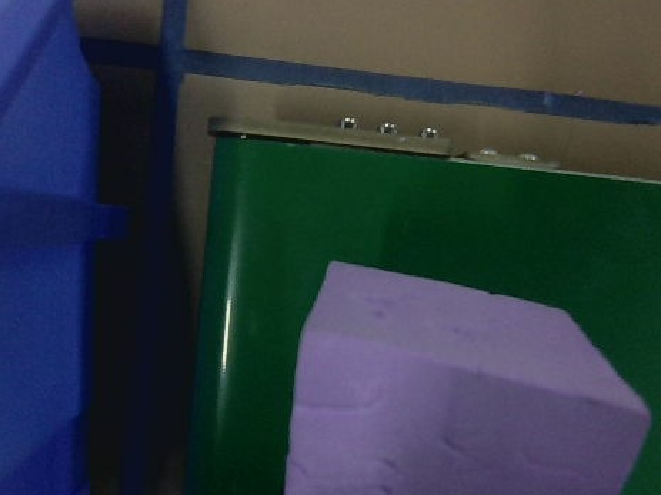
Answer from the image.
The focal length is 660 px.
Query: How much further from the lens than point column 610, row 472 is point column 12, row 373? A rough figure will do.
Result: Around 8 cm.
